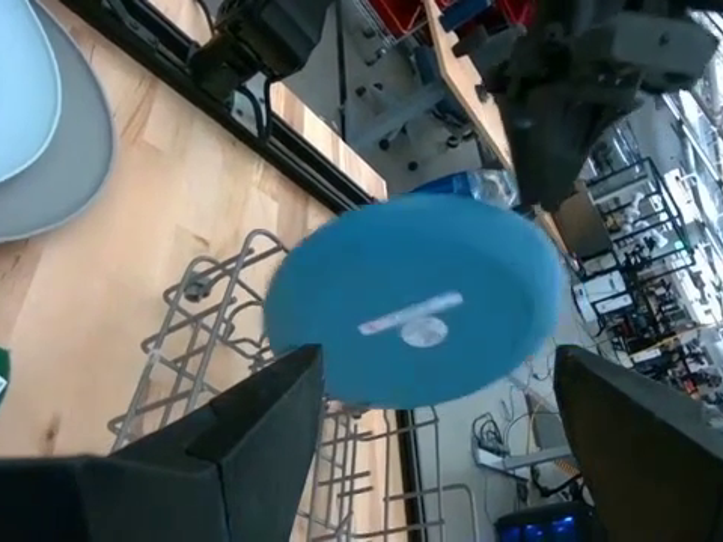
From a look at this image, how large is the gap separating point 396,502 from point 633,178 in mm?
5037

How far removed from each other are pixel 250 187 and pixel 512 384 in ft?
10.319

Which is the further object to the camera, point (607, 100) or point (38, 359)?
point (38, 359)

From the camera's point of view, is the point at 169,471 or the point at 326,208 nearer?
the point at 169,471

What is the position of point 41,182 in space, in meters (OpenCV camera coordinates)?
(-0.242, -0.067, 0.382)

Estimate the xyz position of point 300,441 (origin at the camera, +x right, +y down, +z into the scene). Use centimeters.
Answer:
(-1.1, 3.1, 8.7)

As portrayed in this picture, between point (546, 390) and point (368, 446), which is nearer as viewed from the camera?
point (368, 446)

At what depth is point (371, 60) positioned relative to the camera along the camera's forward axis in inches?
137.54

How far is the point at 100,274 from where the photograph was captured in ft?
1.289

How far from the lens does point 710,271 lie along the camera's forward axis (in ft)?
14.589

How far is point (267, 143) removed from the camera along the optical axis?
62.8cm

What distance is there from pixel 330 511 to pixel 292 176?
0.415 metres

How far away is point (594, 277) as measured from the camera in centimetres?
488.0

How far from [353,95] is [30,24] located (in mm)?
2760

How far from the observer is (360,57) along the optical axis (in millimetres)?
3373

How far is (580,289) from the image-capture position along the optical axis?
16.060 feet

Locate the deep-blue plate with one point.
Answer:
[413, 303]

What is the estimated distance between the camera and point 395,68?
12.079 feet
